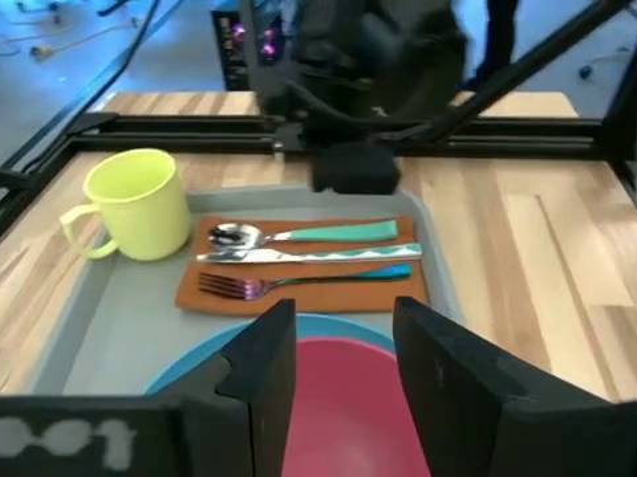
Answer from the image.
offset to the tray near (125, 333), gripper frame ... Left: 7.1 inches, down: 6.1 inches, forward: 9.6 inches.
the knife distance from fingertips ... 13.2 inches.
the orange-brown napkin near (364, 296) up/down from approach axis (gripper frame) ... Down: 5.1 inches.
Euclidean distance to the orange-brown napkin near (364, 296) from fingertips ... 11.7 inches.
